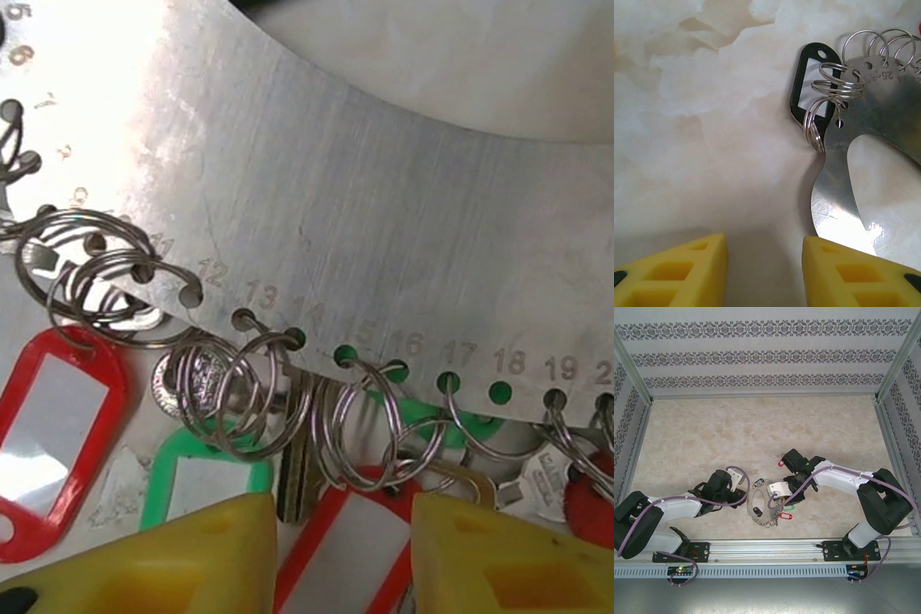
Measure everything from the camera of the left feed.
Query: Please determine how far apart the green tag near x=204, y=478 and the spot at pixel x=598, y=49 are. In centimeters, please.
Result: 11.3
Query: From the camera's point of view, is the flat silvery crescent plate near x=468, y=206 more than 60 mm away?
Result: Yes
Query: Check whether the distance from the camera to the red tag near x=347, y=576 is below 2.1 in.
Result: No
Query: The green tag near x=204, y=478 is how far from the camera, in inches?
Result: 4.8
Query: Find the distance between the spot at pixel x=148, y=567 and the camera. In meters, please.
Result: 0.072
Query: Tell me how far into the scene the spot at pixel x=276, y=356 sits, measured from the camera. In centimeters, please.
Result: 11.9
